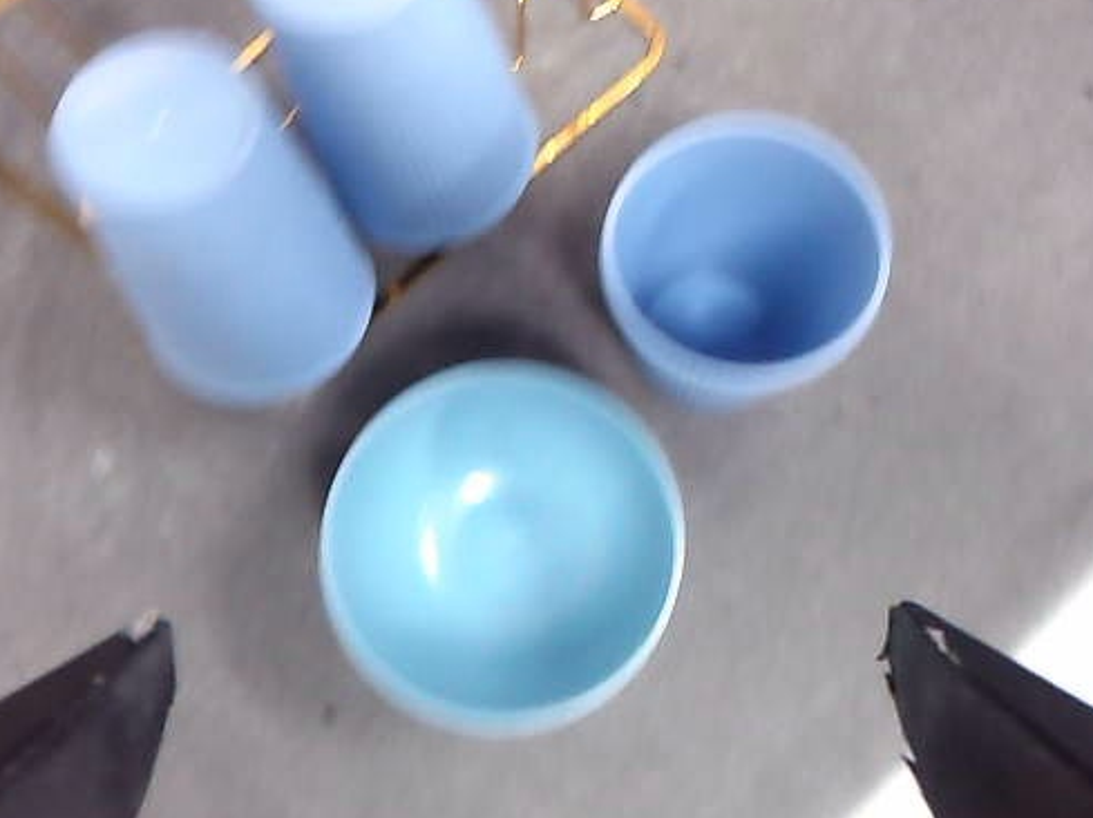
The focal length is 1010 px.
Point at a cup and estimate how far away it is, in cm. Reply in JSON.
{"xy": [747, 244], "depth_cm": 37.2}
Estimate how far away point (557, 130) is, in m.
0.428
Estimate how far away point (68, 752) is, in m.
0.099
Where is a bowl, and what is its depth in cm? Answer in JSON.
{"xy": [504, 524], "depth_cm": 38.3}
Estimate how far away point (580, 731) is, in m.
0.372
